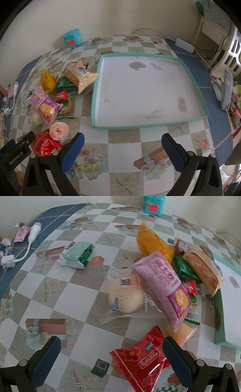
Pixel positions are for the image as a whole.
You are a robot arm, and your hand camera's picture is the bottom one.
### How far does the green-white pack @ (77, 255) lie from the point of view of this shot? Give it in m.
Approximately 0.220 metres

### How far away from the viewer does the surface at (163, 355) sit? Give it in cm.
Approximately 12.1 centimetres

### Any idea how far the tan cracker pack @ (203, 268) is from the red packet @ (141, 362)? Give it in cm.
Approximately 19.5 centimetres

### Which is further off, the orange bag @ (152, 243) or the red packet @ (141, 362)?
The orange bag

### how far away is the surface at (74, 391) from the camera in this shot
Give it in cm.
Approximately 12.5 centimetres

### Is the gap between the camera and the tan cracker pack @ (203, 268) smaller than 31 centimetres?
Yes

